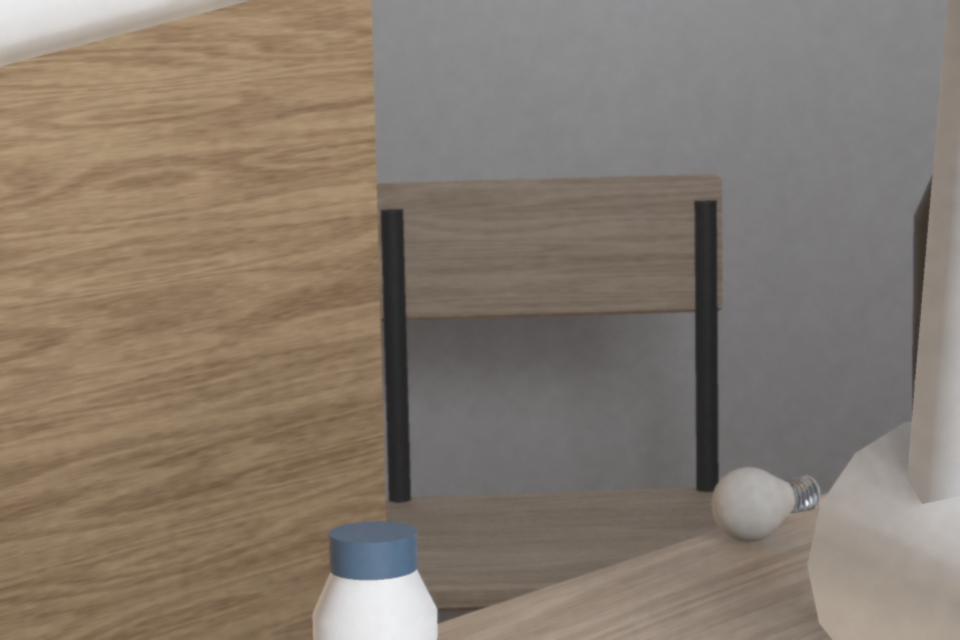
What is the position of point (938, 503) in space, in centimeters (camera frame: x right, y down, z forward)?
(12.2, 4.9, 68.9)

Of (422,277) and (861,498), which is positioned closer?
(861,498)

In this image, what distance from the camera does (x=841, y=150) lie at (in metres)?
3.723

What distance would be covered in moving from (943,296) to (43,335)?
756 millimetres

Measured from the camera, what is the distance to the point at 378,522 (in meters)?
0.894

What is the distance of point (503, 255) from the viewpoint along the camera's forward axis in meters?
3.126

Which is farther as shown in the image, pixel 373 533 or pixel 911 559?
pixel 373 533

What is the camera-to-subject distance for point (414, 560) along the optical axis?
34.57 inches

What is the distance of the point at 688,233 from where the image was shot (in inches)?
123.39

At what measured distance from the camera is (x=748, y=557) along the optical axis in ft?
3.913

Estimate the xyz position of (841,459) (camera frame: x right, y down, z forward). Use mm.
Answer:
(532, 205, 3799)

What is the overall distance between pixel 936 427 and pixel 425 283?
8.024 ft

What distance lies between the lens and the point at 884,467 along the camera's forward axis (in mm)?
720

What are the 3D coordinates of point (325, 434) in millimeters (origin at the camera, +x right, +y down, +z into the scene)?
(-91, 67, 1521)

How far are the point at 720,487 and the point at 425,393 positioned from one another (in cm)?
254.3

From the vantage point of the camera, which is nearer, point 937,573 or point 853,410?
point 937,573

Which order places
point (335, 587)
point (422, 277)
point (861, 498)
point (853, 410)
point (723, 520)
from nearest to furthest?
point (861, 498) < point (335, 587) < point (723, 520) < point (422, 277) < point (853, 410)

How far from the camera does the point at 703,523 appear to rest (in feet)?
9.919

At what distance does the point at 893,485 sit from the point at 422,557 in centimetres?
220.6

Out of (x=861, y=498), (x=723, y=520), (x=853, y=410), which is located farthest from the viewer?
(x=853, y=410)

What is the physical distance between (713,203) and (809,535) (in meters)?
1.909

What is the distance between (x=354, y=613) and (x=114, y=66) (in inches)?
22.76

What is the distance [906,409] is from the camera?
149.30 inches
